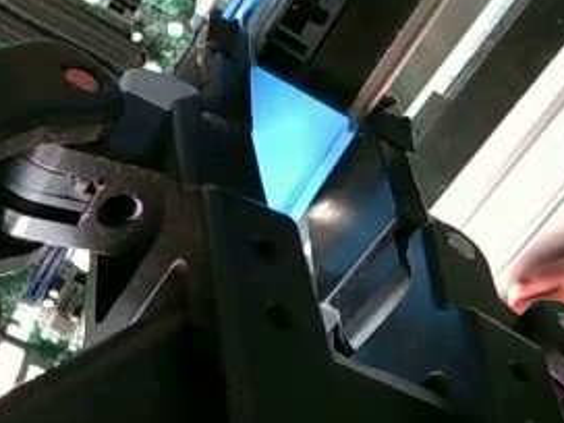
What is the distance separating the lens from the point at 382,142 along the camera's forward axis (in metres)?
0.15

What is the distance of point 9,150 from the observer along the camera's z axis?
0.319 ft

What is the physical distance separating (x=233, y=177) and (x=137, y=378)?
36 millimetres

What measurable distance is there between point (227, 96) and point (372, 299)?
0.04 metres

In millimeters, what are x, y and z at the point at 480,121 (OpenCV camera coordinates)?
(67, -31, 283)

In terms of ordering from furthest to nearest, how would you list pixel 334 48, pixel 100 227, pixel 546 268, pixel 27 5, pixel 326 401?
1. pixel 546 268
2. pixel 27 5
3. pixel 334 48
4. pixel 100 227
5. pixel 326 401

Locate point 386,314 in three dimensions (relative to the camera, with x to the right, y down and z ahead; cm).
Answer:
(1.5, 1.5, 12.5)

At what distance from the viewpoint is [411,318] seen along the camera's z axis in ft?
0.38

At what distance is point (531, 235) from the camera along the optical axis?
20.28 inches

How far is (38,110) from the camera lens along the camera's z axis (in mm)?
99

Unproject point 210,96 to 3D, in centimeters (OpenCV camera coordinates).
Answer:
(-1.1, -1.8, 12.4)

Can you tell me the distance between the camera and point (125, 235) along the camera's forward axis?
0.12 m

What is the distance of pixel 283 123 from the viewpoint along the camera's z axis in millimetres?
154

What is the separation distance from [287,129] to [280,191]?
1.2 centimetres

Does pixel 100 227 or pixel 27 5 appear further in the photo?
pixel 27 5

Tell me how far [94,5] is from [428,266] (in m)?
0.34

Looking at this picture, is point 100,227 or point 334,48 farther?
point 334,48

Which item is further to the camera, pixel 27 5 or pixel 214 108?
pixel 27 5

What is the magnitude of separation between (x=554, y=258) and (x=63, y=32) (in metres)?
0.33

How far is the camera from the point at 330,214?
0.15m

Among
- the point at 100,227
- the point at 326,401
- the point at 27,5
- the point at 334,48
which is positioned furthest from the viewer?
the point at 27,5

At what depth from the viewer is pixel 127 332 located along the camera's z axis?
0.08 meters

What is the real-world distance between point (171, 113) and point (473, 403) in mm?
58
